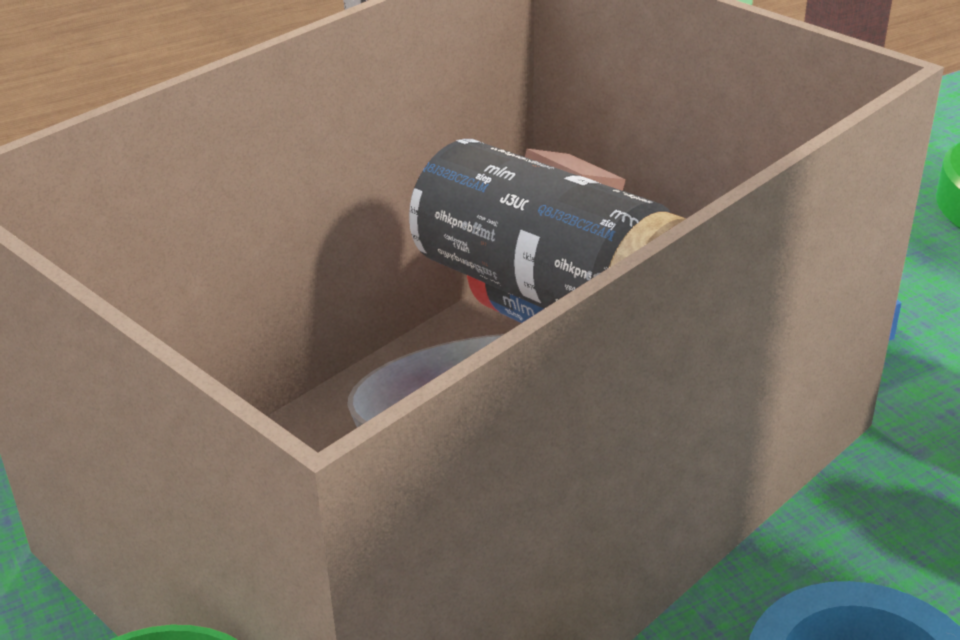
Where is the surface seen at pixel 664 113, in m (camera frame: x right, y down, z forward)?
(0.104, -0.116, 0.747)

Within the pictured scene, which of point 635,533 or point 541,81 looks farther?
point 541,81

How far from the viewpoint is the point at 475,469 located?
468 millimetres

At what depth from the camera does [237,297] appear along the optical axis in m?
0.706

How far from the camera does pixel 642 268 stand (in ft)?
1.622

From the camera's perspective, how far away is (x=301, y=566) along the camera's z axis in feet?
1.450

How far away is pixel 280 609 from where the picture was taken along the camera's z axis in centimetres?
47.2

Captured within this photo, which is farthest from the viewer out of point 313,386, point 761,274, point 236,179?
point 313,386

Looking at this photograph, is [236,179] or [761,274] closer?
[761,274]

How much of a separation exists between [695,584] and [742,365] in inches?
5.02

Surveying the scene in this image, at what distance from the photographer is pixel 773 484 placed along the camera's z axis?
677 mm

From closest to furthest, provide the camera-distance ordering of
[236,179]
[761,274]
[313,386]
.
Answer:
[761,274], [236,179], [313,386]

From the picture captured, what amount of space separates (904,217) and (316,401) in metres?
0.340

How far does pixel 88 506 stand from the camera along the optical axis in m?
0.579

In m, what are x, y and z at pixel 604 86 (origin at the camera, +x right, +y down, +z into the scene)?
(0.072, -0.136, 0.772)

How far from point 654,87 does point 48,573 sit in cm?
41.5

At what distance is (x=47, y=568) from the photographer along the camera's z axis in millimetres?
673

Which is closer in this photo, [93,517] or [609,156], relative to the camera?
[93,517]

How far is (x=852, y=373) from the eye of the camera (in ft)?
2.277

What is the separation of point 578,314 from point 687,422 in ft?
0.405

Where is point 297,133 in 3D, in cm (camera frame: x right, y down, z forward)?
(-9.5, -9.7, 68.9)

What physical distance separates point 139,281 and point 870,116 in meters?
0.353

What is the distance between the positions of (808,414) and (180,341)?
0.325m
